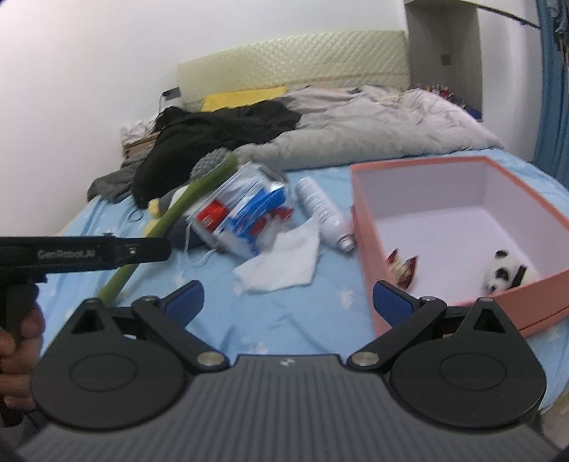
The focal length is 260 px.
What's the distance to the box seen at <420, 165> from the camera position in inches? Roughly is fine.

18 inches.

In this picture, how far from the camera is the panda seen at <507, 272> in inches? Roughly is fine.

10 inches.

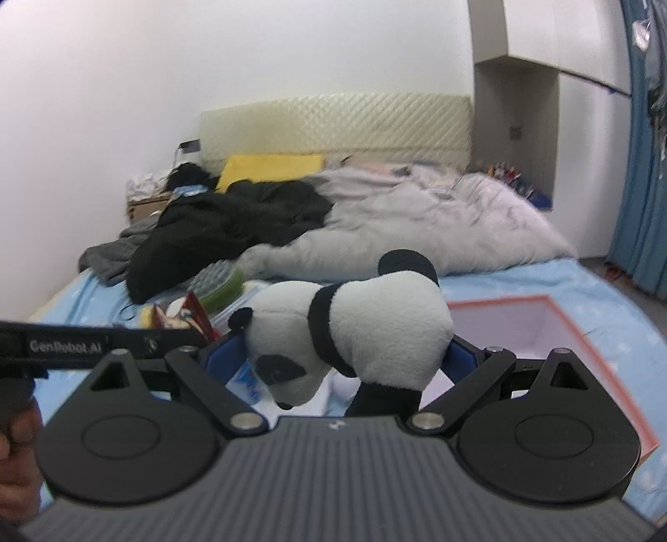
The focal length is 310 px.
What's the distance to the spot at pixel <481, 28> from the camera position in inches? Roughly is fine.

55 inches.

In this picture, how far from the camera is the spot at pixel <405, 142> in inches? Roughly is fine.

74 inches.

